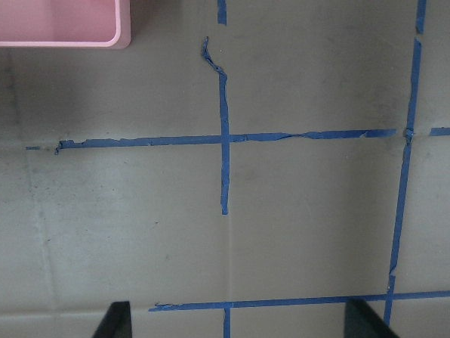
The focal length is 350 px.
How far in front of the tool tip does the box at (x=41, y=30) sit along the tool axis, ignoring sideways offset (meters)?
about 0.265 m
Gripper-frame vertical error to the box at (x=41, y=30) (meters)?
0.210 m up
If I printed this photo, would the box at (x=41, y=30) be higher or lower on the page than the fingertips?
higher
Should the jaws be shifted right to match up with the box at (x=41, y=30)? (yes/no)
no
